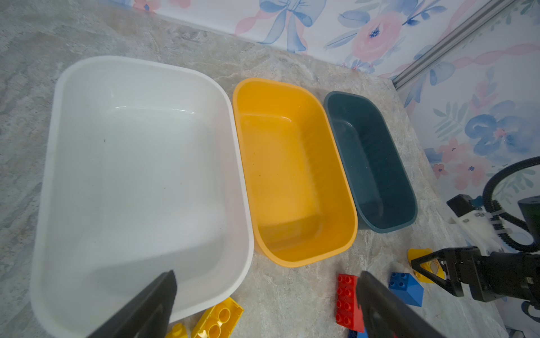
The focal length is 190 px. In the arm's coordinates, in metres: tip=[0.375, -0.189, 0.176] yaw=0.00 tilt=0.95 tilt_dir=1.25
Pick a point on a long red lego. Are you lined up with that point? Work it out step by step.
Long red lego: pixel (349, 318)
Where the gripper would land, going straight down: (211, 272)
Error right in the image: about 0.191 m
Error up in the image: about -0.058 m
Image right, in the arm's axes = (cos(yaw), sin(yaw)) = (cos(0.00), sin(0.00)) = (1.000, 0.000)
Image up, in the arm's axes = (-sin(yaw), cos(yaw)) = (0.000, 1.000)
Move = error right * image right + error up * image up = 0.191 * (1.000, 0.000) + (-0.058) * (0.000, 1.000) = (0.191, -0.058) m
Goal = tip + move = (0.375, -0.189) + (0.191, -0.058) = (0.566, -0.247) m
Length of the move = sqrt(0.191^2 + (-0.058)^2) = 0.200 m
Lined up (within 0.02 m)? 0.200 >= 0.02, so no
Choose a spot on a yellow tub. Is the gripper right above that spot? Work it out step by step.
Yellow tub: pixel (304, 220)
Where the gripper would land, going straight down: (211, 272)
Error right in the image: about 0.142 m
Error up in the image: about 0.068 m
Image right, in the arm's axes = (cos(yaw), sin(yaw)) = (cos(0.00), sin(0.00)) = (1.000, 0.000)
Image up, in the arm's axes = (-sin(yaw), cos(yaw)) = (0.000, 1.000)
Move = error right * image right + error up * image up = 0.142 * (1.000, 0.000) + 0.068 * (0.000, 1.000) = (0.142, 0.068) m
Goal = tip + move = (0.375, -0.189) + (0.142, 0.068) = (0.517, -0.121) m
Length of the move = sqrt(0.142^2 + 0.068^2) = 0.157 m
Lined up (within 0.02 m)? 0.157 >= 0.02, so no
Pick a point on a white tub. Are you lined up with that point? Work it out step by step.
White tub: pixel (145, 210)
Where the gripper would land, going straight down: (211, 272)
Error right in the image: about -0.082 m
Error up in the image: about 0.062 m
Image right, in the arm's axes = (cos(yaw), sin(yaw)) = (cos(0.00), sin(0.00)) = (1.000, 0.000)
Image up, in the arm's axes = (-sin(yaw), cos(yaw)) = (0.000, 1.000)
Move = error right * image right + error up * image up = -0.082 * (1.000, 0.000) + 0.062 * (0.000, 1.000) = (-0.082, 0.062) m
Goal = tip + move = (0.375, -0.189) + (-0.082, 0.062) = (0.293, -0.127) m
Length of the move = sqrt((-0.082)^2 + 0.062^2) = 0.103 m
Lined up (within 0.02 m)? 0.103 >= 0.02, so no
